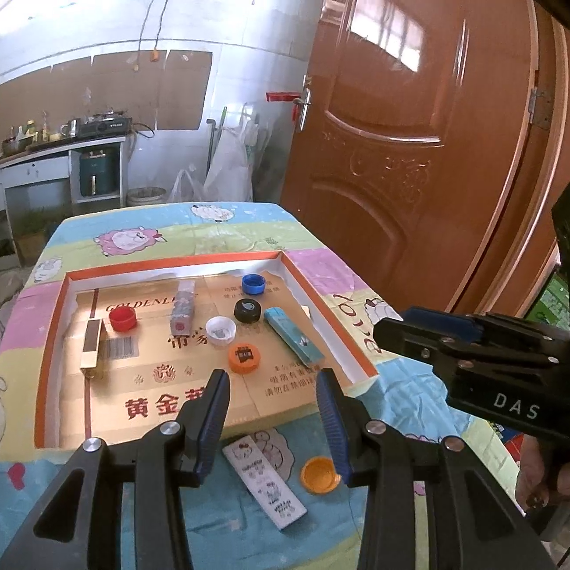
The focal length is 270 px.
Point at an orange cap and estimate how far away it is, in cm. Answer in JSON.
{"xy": [244, 357], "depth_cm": 24.4}
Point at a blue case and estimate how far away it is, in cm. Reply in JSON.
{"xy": [303, 347], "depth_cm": 26.9}
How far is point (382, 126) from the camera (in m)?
0.569
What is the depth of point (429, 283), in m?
0.570
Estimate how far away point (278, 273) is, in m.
0.378
